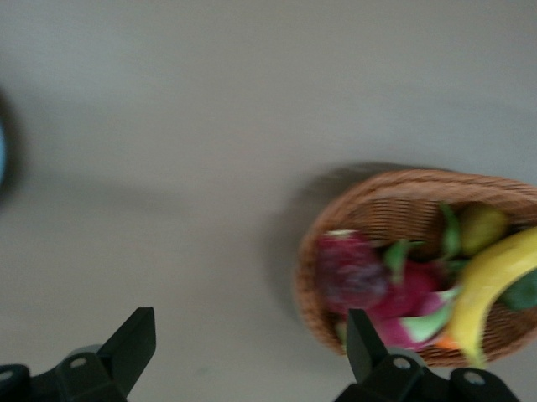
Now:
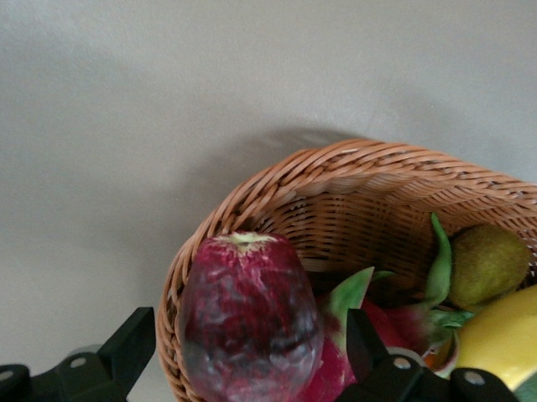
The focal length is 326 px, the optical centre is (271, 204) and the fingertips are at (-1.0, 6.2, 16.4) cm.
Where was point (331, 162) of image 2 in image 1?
[373, 185]
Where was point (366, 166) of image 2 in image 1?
[393, 185]
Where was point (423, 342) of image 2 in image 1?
[443, 280]
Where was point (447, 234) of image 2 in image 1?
[453, 212]
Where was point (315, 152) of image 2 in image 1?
[362, 182]
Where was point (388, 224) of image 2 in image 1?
[414, 212]
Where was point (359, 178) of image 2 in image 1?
[390, 190]
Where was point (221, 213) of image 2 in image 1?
[320, 222]
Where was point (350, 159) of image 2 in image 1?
[383, 182]
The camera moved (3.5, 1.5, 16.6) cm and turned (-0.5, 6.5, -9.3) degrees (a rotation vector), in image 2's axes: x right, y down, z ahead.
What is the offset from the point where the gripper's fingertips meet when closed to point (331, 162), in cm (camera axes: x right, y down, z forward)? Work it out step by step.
Same point in image 1: (373, 185)
Lens distortion: small
Without the rotation = (373, 185) rotated by (0.5, -6.5, 9.3) degrees = (336, 196)
Parallax in y = 196 − 162 = 34 px
Pixels from centre = 196 − 204 = -8 px
Depth = (focal length × move down − pixels from centre × move ahead) / parallax = (326 × 1.5 − (-8) × 16.6) / 34 = (489 − (-132.8)) / 34 = 621.8 / 34 = 18.3 cm
Right of the camera = (x − centre x) × depth / focal length = (331 − 271) × 18.3 / 326 = 3.4 cm
Down from the camera = (y − centre y) × depth / focal length = (162 − 204) × 18.3 / 326 = -2.4 cm
Offset = (right, down, depth) − fingertips = (3.4, -2.4, 18.3) − (-1.0, 6.2, 16.4) = (4.4, -8.6, 1.9) cm
Would the fingertips close on that exact spot? no
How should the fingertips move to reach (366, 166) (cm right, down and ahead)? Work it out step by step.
Same point in image 1: (393, 185)
Lens distortion: small
Without the rotation = (393, 185) rotated by (0.5, -6.5, 9.3) degrees = (354, 199)
Parallax in y = 199 − 166 = 33 px
Pixels from centre = 199 − 204 = -5 px
Depth = (focal length × move down − pixels from centre × move ahead) / parallax = (326 × 1.5 − (-5) × 16.6) / 33 = (489 − (-83)) / 33 = 572 / 33 = 17.3 cm
Right of the camera = (x − centre x) × depth / focal length = (366 − 271) × 17.3 / 326 = 5.0 cm
Down from the camera = (y − centre y) × depth / focal length = (166 − 204) × 17.3 / 326 = -2.0 cm
Offset = (right, down, depth) − fingertips = (5.0, -2.0, 17.3) − (-1.0, 6.2, 16.4) = (6.0, -8.2, 0.9) cm
Would the fingertips close on that exact spot? no
